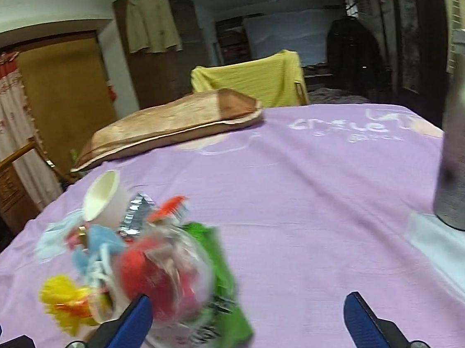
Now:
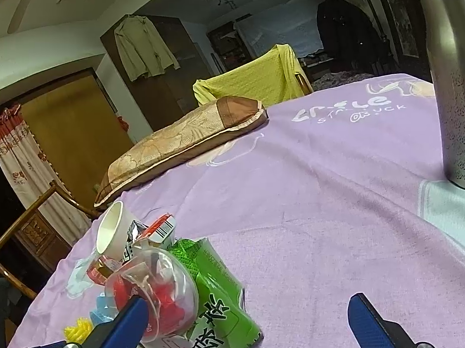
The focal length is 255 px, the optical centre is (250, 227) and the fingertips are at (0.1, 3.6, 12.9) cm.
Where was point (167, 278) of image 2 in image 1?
[190, 264]
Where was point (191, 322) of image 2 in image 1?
[197, 312]
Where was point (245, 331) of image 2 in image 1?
[239, 324]
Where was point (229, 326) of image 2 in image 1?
[229, 320]
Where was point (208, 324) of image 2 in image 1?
[212, 316]
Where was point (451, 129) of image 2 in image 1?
[450, 172]
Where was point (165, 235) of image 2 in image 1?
[179, 217]
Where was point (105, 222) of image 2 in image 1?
[95, 190]
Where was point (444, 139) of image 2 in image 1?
[439, 178]
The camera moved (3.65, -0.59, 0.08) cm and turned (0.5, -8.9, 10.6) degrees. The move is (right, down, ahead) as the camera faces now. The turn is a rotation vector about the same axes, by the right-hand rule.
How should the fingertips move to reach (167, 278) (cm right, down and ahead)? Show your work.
Match in image 1: (190, 264)
Lens distortion: small
Without the rotation = (190, 264) rotated by (-0.5, 8.9, -10.6) degrees = (238, 272)
Parallax in x = 238 − 167 = 71 px
Pixels from centre = 238 − 250 = -12 px
Depth = (focal length × move right − pixels from centre × move ahead) / parallax = (255 × 3.65 − (-12) × 0.08) / 71 = (930.75 − (-0.96)) / 71 = 931.71 / 71 = 13.1 cm
Right of the camera ≈ -4.5 cm
Down from the camera ≈ 2.8 cm
Offset = (right, down, depth) − fingertips = (-4.5, 2.8, 13.1) − (0.1, 3.6, 12.9) = (-4.6, -0.8, 0.2) cm
Would the fingertips close on that exact spot? maybe
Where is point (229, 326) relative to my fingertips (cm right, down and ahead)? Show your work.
Match in image 1: (229, 320)
Lens distortion: small
Without the rotation = (229, 320) rotated by (-0.5, 8.9, -10.6) degrees = (286, 322)
Parallax in x = 286 − 229 = 57 px
Pixels from centre = 286 − 250 = 36 px
Depth = (focal length × move right − pixels from centre × move ahead) / parallax = (255 × 3.65 − 36 × 0.08) / 57 = (930.75 − 2.88) / 57 = 927.87 / 57 = 16.3 cm
Right of the camera ≈ -1.4 cm
Down from the camera ≈ 6.7 cm
Offset = (right, down, depth) − fingertips = (-1.4, 6.7, 16.3) − (0.1, 3.6, 12.9) = (-1.5, 3.1, 3.4) cm
Would the fingertips close on that exact spot? no
